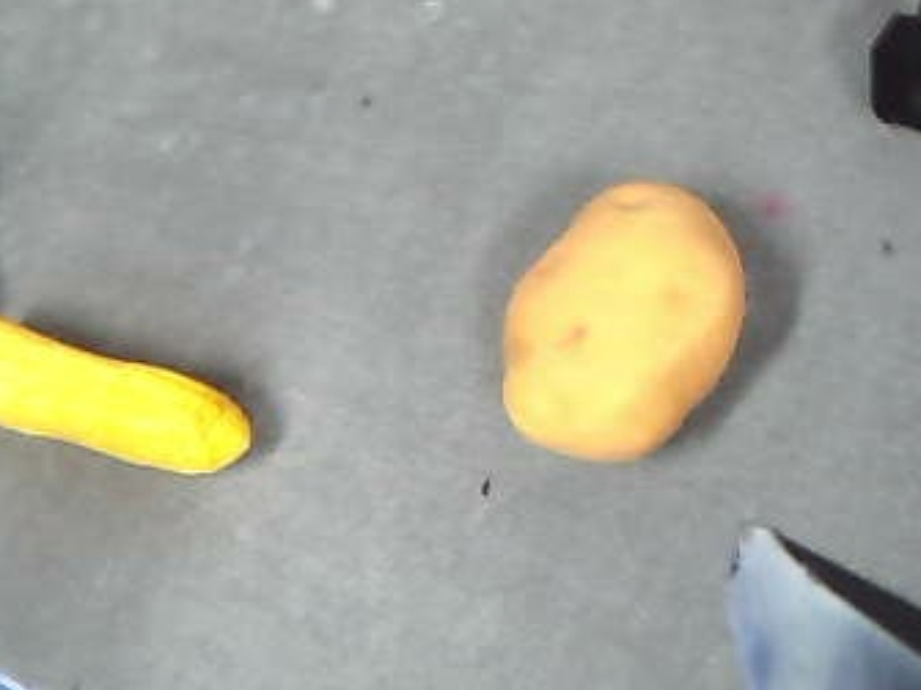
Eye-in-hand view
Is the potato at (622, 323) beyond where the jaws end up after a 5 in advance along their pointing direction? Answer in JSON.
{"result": true}

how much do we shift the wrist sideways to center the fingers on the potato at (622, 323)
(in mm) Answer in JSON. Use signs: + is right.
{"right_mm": 93}

